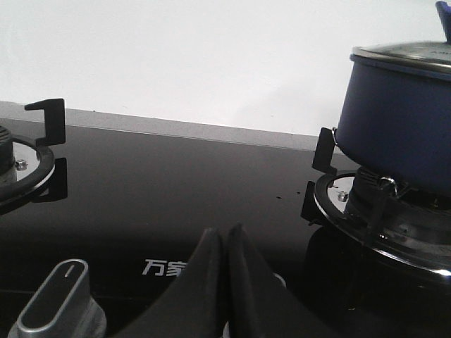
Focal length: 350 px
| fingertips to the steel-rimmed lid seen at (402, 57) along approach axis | 15.9 cm |
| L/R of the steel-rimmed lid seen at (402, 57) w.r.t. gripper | right |
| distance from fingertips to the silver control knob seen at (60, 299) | 8.8 cm |
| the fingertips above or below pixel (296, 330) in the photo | above |
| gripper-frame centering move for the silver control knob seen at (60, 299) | 7.2 cm left / 4.3 cm down |
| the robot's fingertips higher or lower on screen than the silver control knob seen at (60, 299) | higher |
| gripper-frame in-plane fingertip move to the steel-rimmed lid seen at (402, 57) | 12.8 cm right / 4.9 cm up |
